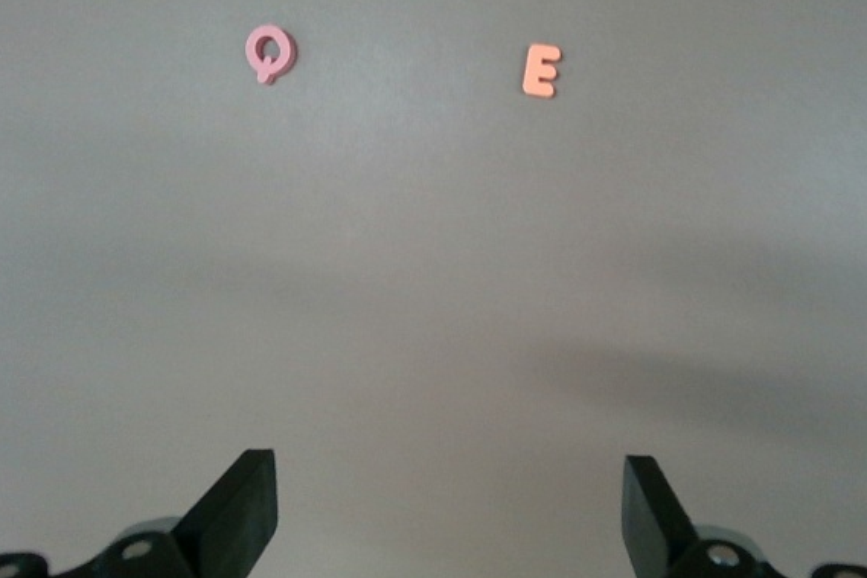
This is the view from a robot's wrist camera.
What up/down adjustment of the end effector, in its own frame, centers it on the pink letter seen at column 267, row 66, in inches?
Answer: The gripper should go 6.9 in up.
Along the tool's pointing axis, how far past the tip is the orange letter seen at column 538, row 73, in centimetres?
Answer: About 24.2 cm.
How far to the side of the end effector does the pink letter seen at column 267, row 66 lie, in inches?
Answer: That's 5.7 in to the left.
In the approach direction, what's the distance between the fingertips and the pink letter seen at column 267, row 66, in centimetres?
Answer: 26.2 cm ahead.
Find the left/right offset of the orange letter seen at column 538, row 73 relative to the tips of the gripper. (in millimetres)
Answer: Probably 43 mm to the right.
